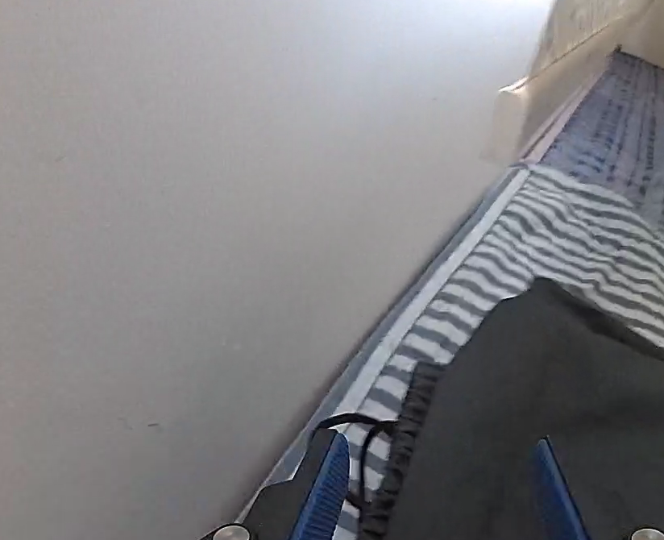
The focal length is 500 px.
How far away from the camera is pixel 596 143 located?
71.6 cm

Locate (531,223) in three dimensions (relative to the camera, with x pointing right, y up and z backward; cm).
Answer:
(20.7, 5.1, -49.5)

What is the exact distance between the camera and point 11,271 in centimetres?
10.2

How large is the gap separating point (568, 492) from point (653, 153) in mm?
869

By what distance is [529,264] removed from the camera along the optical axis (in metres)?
0.444

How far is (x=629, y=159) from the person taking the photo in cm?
69.1

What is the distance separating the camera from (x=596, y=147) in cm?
70.4

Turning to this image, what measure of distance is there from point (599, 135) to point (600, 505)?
835mm

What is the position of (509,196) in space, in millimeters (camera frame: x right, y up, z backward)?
(195, 85, -530)

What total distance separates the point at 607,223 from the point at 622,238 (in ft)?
0.089

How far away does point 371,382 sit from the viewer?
1.077 feet

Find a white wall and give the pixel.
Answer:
(117, 125)

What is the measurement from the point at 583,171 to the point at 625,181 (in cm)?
7.2

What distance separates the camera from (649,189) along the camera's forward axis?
61.8 centimetres

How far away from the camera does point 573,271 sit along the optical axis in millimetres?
445
